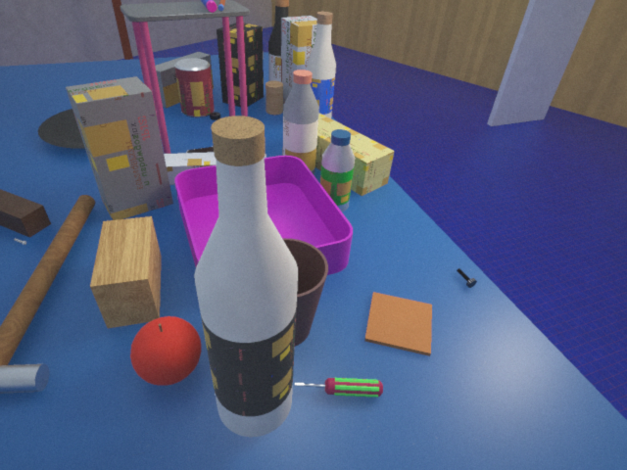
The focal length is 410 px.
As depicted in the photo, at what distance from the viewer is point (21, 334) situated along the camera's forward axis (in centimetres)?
45.4

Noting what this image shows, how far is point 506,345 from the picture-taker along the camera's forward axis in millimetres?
499

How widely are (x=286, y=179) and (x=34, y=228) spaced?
39.3 cm

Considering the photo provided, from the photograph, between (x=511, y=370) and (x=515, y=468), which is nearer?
(x=515, y=468)

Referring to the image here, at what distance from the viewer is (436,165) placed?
247.9cm

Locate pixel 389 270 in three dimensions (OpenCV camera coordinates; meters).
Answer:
(0.108, 0.051, 0.587)

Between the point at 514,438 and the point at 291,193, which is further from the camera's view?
the point at 291,193

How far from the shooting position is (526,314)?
160.9cm

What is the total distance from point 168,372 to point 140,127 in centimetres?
35.0

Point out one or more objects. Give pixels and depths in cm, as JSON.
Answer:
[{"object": "screwdriver", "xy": [350, 387], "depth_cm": 42.6}, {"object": "cylinder", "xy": [274, 97], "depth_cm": 94.5}, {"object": "bottle", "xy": [247, 289], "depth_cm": 27.5}, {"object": "tile", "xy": [400, 323], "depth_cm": 50.7}]

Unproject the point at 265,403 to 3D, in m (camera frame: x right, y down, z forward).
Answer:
(-0.042, 0.149, 0.364)

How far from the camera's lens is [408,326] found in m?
0.505

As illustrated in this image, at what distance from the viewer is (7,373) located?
405 millimetres

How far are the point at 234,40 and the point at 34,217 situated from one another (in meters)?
0.554

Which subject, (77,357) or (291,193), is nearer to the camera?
(77,357)

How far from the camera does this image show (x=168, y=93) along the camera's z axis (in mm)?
954

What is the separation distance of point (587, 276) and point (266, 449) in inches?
73.77

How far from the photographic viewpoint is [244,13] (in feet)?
2.340
